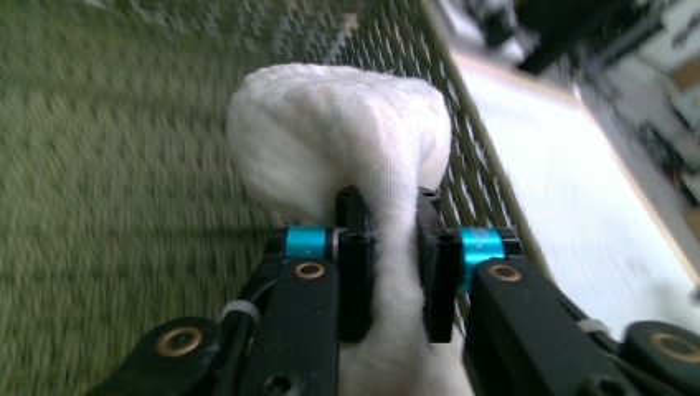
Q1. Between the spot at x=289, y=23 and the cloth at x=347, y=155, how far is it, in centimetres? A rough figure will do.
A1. 23 centimetres.

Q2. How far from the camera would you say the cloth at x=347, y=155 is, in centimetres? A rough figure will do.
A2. 10 centimetres.

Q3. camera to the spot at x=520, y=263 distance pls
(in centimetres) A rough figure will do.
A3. 7 centimetres.

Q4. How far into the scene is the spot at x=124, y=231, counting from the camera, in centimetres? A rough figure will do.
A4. 19 centimetres.

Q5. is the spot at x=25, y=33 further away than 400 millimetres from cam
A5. No.

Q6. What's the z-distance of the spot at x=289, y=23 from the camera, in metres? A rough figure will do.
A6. 0.28 metres.

